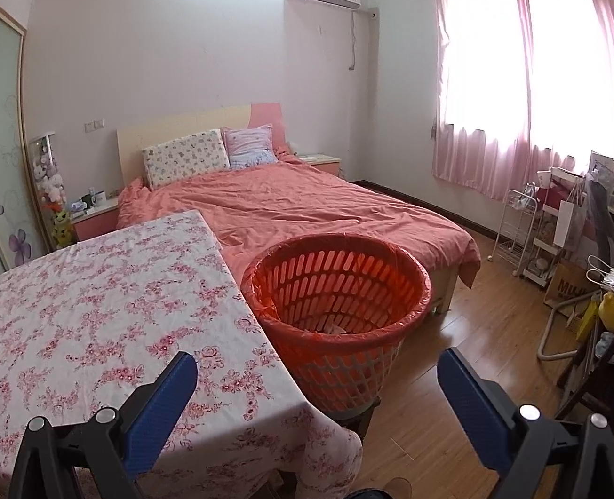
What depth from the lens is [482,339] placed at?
1162 millimetres

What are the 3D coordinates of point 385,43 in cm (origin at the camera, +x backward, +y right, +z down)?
(-249.1, 81.4, -225.2)

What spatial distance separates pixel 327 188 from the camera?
1.70 metres

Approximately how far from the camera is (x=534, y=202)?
142.1 cm

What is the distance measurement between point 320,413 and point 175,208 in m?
1.52

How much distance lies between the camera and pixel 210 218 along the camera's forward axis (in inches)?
52.86

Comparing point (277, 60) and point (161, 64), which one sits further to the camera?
point (277, 60)

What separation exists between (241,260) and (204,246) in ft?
1.47

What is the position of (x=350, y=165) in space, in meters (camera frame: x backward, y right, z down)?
(-3.229, 0.495, -0.973)

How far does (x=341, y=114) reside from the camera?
2911 millimetres

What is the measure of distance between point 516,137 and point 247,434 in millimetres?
2386

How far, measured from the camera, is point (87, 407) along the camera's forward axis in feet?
0.63

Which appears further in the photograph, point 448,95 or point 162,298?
point 448,95

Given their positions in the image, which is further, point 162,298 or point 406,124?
point 406,124

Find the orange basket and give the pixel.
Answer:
(338, 336)

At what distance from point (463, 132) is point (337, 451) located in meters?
2.57

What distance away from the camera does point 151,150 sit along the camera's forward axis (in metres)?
1.91

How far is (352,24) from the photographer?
2469mm
